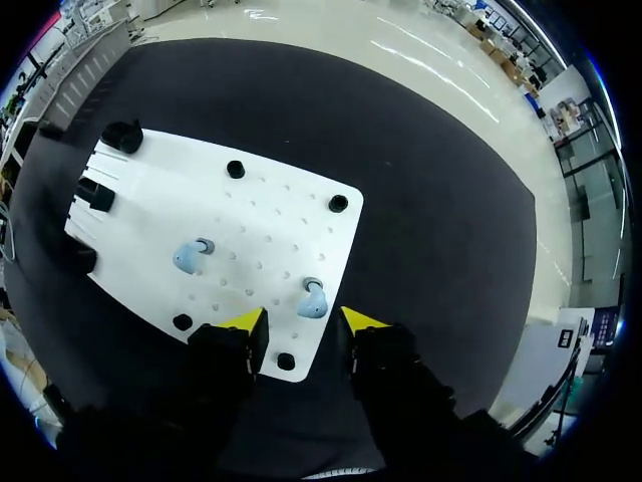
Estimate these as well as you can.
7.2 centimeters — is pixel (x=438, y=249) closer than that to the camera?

no

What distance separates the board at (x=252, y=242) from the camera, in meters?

0.147 meters

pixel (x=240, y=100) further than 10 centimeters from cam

yes

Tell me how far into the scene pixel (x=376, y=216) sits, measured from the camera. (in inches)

6.5 inches

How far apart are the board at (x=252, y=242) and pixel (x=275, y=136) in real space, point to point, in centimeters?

9.2 centimeters

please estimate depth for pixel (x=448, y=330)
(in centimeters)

16.0 centimeters

